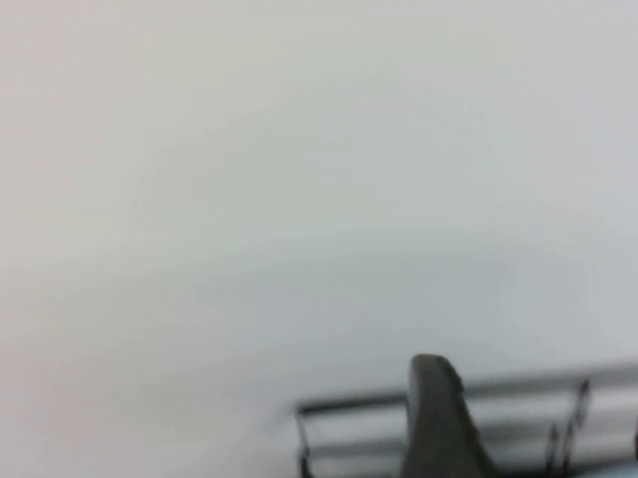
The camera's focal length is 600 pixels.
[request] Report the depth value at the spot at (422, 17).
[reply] 0.269 metres.
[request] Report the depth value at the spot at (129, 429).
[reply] 0.415 metres.
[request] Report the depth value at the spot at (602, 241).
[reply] 0.367 metres.
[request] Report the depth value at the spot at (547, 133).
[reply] 0.318 metres.
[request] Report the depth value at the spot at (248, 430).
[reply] 0.431 metres.
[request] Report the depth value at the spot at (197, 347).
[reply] 0.375 metres.
